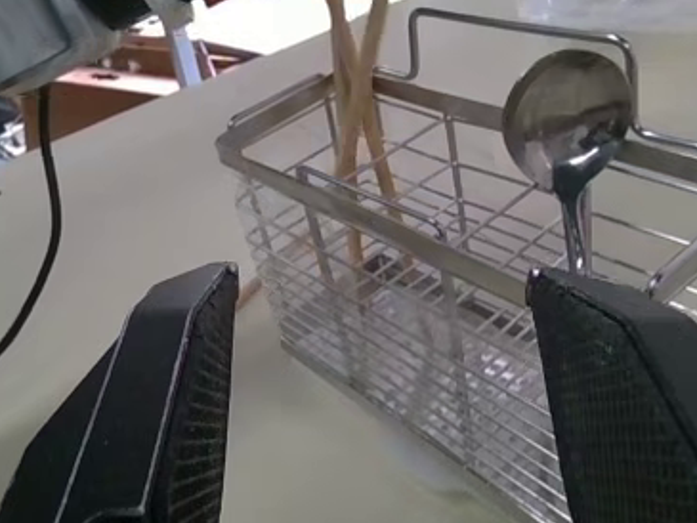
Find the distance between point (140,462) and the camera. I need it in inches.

2.4

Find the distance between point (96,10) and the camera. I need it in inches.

11.4

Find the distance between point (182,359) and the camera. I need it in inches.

2.7

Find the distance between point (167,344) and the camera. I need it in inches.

2.8

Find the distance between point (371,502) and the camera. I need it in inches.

13.1

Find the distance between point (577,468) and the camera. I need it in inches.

3.5

